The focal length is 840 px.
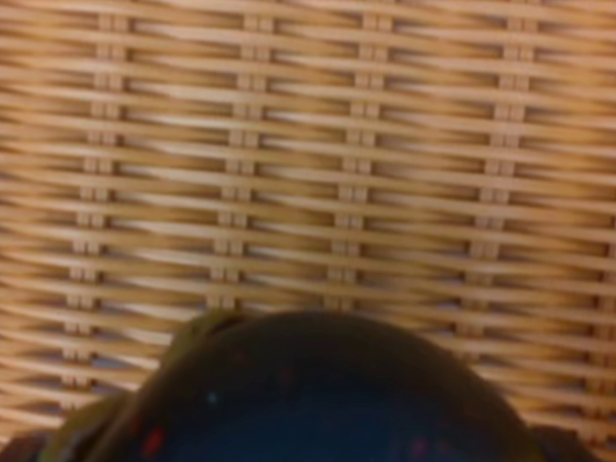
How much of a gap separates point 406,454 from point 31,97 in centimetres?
10.9

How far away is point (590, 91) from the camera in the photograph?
0.167 m

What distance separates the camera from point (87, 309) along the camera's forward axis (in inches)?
6.60

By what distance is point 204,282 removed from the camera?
0.552 ft

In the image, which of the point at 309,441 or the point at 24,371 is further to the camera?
the point at 24,371

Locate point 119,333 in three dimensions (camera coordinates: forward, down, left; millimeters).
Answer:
(168, 21, 38)

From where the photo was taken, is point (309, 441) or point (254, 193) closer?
point (309, 441)

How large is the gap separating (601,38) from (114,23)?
0.092 m

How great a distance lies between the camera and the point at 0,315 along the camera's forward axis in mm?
167

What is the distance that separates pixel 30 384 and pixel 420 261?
0.083 metres

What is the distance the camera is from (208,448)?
0.088 meters

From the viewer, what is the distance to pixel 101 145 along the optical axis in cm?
16.4

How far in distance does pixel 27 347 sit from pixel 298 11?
3.35 inches

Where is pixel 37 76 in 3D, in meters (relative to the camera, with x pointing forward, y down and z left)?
(0.162, -0.030, 0.052)

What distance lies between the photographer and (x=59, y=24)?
0.162m

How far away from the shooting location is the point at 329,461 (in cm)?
8.8

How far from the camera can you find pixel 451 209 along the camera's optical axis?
0.169 metres

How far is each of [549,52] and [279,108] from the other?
0.052 m

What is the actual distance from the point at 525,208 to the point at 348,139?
1.46 inches

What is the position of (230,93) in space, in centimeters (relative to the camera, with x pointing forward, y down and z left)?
(16.4, -2.7, 1.5)

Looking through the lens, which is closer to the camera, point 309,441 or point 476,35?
point 309,441
